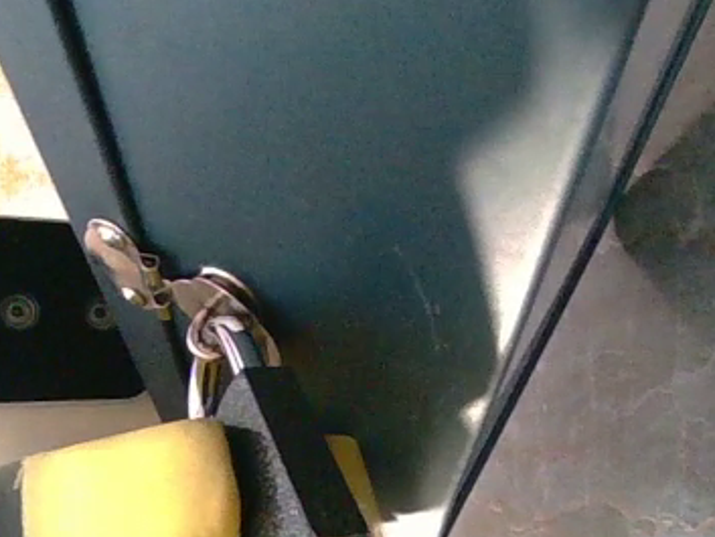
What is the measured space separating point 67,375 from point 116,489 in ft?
0.272

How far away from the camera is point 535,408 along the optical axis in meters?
0.284

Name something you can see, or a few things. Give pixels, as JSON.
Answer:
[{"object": "blue tin", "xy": [355, 110]}]

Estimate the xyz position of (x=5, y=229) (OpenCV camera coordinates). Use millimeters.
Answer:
(-77, -8, 173)

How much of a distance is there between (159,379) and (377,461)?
0.048m

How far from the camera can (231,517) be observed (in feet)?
0.307

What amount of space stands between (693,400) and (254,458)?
0.139m

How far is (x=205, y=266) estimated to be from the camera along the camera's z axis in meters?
0.120

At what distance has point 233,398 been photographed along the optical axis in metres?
0.102

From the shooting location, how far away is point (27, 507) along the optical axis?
104 millimetres

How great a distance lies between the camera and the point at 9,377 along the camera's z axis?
0.166 metres

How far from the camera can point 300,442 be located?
0.095 metres

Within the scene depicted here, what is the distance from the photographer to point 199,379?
0.121 m

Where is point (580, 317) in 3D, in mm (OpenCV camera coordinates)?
(72, 16, 257)

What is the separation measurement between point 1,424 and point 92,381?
0.021 meters
